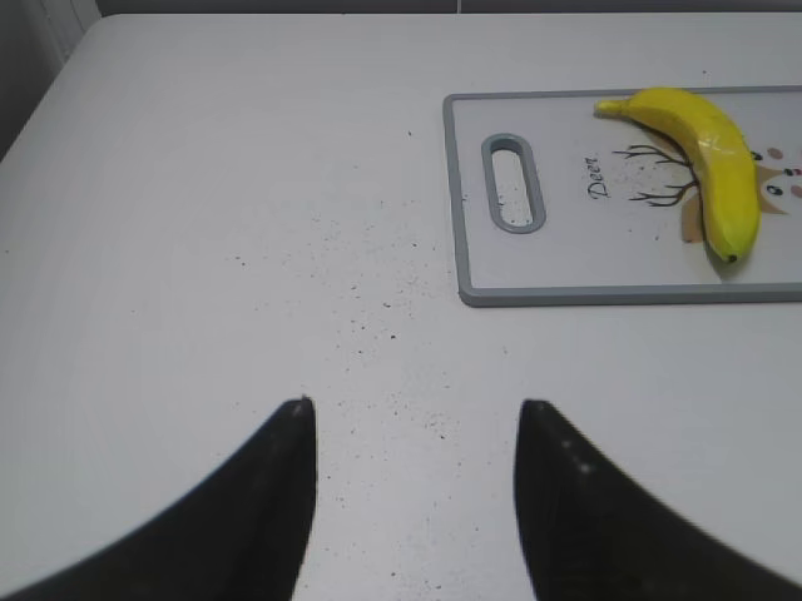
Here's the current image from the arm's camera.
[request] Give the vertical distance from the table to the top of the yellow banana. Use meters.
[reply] about 0.039 meters
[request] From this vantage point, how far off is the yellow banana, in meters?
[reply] about 0.436 meters
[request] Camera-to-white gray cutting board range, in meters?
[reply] about 0.432 meters
